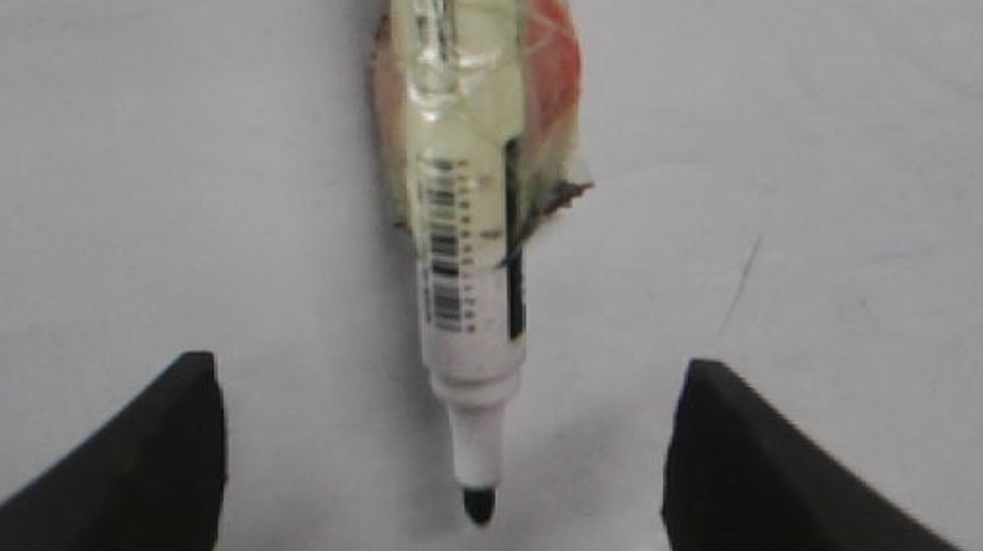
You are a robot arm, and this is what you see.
**where's the black-tipped marker at 477,499 from the tool tip, lateral vertical and depth
Answer in cm. Round it. Just the number. Count right and up and forward as positive.**
0, -3, 2

